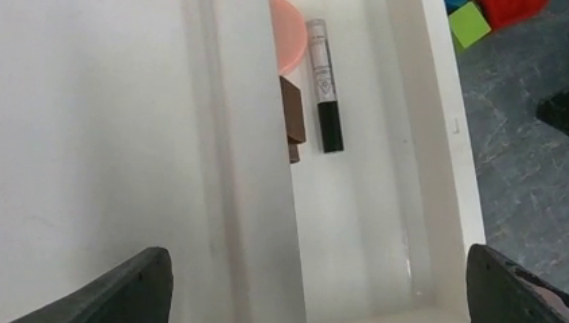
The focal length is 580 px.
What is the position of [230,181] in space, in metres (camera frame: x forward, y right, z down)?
(0.155, -0.014, 0.005)

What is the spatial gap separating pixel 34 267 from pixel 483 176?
0.329 metres

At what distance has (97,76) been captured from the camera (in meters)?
0.163

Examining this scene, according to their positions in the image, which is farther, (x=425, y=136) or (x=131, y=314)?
(x=425, y=136)

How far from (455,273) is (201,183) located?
0.272 m

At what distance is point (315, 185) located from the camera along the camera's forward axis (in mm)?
404

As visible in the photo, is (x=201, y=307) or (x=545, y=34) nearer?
(x=201, y=307)

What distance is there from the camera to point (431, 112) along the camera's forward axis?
35.9 cm

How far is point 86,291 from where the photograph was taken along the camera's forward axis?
0.111 metres

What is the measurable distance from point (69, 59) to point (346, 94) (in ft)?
0.885

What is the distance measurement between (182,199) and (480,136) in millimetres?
306

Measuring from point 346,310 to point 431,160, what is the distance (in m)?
0.118

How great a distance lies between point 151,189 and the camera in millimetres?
161

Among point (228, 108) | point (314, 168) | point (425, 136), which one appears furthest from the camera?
point (314, 168)

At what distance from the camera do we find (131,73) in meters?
0.164

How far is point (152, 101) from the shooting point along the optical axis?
6.44 inches

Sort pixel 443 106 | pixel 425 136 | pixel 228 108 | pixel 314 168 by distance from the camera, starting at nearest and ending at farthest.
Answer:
pixel 228 108
pixel 443 106
pixel 425 136
pixel 314 168

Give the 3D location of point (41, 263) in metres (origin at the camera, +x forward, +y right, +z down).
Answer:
(0.157, -0.064, 0.027)

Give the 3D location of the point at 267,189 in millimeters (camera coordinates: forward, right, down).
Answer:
(154, -4, 7)

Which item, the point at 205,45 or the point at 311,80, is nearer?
the point at 205,45

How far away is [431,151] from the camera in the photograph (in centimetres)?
37.1

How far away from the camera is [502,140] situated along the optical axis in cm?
41.4

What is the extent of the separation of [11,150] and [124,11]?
0.048m
